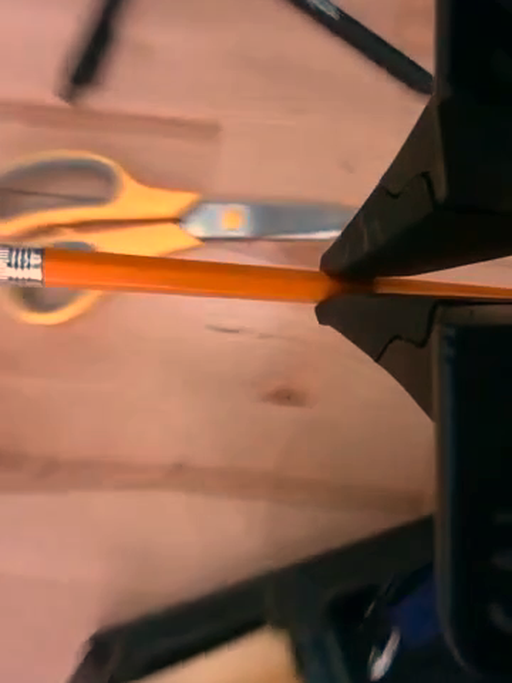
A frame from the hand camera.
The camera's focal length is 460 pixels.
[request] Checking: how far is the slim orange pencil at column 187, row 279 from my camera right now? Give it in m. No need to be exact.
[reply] approx. 0.09 m
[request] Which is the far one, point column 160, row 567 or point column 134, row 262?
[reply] point column 160, row 567
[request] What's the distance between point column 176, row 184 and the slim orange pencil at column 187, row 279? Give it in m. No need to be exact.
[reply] approx. 0.14 m
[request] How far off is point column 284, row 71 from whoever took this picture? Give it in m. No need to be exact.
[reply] approx. 0.22 m
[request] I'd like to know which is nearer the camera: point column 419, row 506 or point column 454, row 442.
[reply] point column 454, row 442
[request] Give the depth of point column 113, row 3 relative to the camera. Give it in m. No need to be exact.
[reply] approx. 0.22 m
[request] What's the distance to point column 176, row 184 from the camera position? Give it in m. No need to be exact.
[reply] approx. 0.21 m
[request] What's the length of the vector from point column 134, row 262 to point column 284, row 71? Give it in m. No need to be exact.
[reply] approx. 0.18 m
